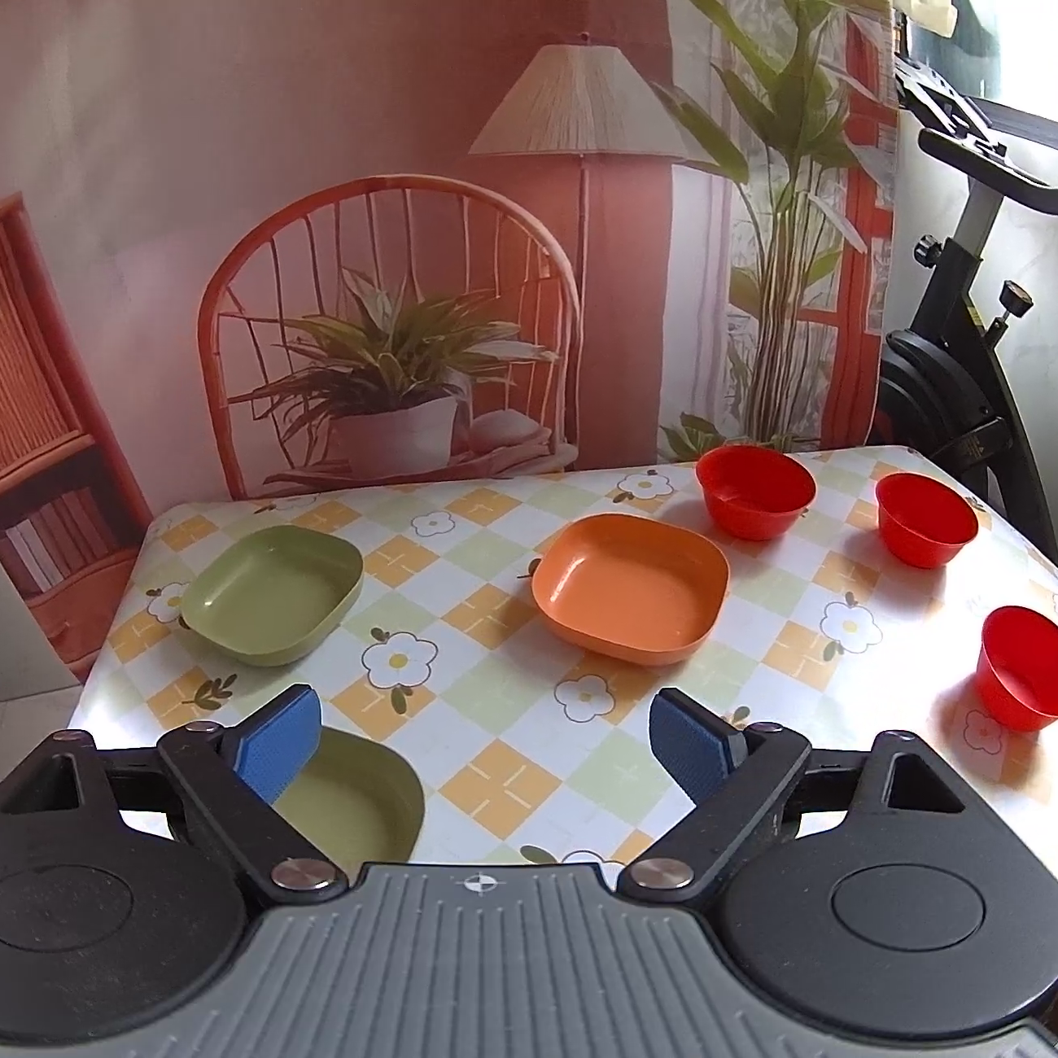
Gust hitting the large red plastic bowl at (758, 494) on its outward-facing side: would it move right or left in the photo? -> left
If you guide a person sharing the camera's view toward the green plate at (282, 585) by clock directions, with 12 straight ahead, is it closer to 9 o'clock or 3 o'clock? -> 9 o'clock
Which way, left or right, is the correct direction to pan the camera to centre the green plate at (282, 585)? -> left
